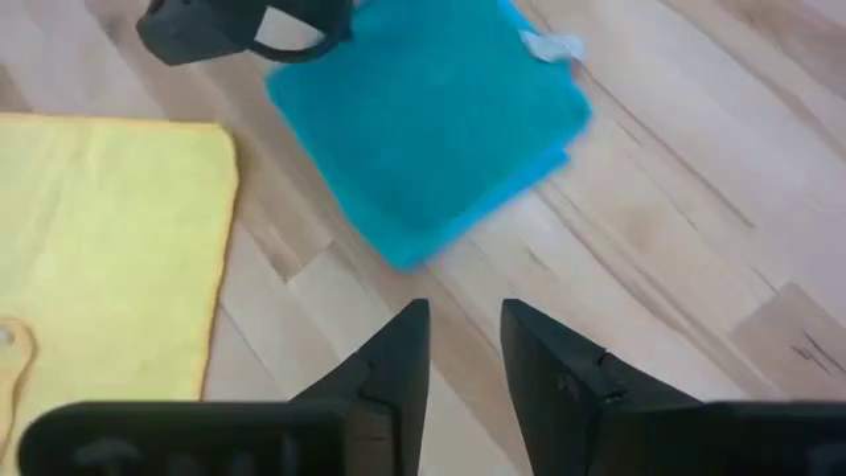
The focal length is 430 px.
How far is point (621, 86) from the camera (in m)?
0.251
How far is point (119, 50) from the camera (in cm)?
33.7
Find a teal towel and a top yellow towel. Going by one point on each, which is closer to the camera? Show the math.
Teal towel: at (436, 119), depth ≈ 27.2 cm
Top yellow towel: at (119, 185), depth ≈ 31.5 cm
Compare the depths: 27.2 < 31.5
Answer: teal towel
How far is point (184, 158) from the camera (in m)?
0.305
